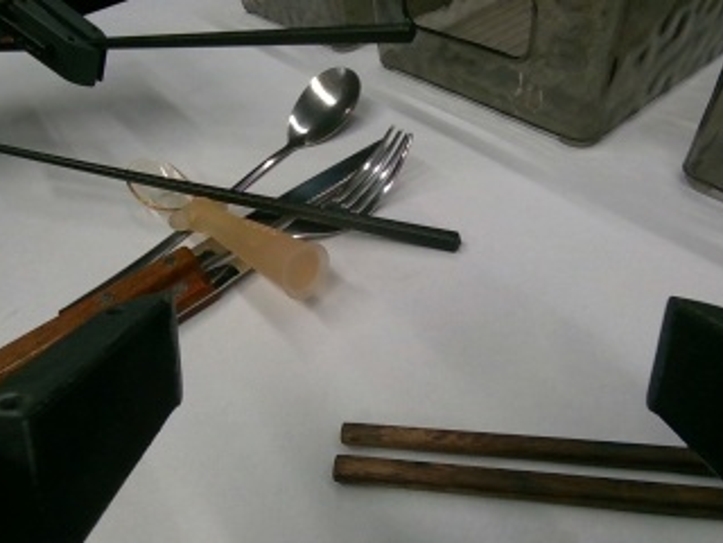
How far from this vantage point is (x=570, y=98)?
0.686ft

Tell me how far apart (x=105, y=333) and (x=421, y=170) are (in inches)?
6.98

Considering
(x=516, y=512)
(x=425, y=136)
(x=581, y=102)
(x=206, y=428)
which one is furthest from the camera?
(x=425, y=136)

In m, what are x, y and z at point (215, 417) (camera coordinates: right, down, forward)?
(-0.046, 0.046, 0.156)

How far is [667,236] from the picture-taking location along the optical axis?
0.583 ft

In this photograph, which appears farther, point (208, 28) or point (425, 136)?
point (208, 28)

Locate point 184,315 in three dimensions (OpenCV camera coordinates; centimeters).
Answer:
(-6.7, 1.7, 18.5)

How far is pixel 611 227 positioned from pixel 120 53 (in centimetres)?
39.3

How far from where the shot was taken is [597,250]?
179 millimetres

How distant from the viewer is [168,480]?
0.474 feet

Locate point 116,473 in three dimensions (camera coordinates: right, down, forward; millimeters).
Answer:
(-35, 29, 69)

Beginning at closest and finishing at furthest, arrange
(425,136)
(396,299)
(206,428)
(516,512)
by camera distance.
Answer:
(516,512) → (206,428) → (396,299) → (425,136)

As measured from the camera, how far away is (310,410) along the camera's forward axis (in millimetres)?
153

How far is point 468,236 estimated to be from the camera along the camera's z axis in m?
0.194

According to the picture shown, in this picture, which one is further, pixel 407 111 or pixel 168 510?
pixel 407 111

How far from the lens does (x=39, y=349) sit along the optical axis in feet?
0.562

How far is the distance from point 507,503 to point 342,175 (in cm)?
15.1

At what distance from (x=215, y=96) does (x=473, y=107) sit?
0.543 ft

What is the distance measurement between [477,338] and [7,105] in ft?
1.278

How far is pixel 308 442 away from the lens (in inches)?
5.75

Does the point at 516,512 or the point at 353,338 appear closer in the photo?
the point at 516,512

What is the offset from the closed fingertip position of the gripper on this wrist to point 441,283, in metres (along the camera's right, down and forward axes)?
(0.020, -0.002, 0.067)

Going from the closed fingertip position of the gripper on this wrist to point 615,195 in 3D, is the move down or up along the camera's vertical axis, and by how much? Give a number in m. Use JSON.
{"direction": "up", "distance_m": 0.037}

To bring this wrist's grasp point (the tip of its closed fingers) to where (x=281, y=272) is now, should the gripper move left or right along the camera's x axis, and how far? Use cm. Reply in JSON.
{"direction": "left", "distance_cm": 3.6}

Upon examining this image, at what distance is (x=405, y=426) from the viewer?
0.465 feet

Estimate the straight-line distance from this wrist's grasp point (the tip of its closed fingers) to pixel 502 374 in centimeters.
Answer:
5.8

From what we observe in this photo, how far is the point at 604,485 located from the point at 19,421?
0.126 meters
